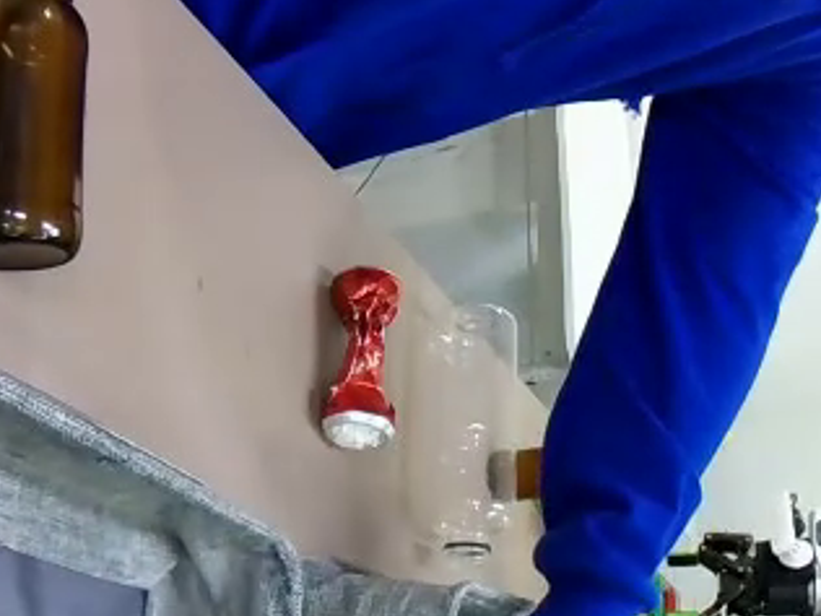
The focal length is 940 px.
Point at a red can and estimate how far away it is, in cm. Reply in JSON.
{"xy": [362, 354], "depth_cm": 65.5}
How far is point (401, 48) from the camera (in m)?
0.601
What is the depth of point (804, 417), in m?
3.714
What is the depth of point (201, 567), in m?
0.471
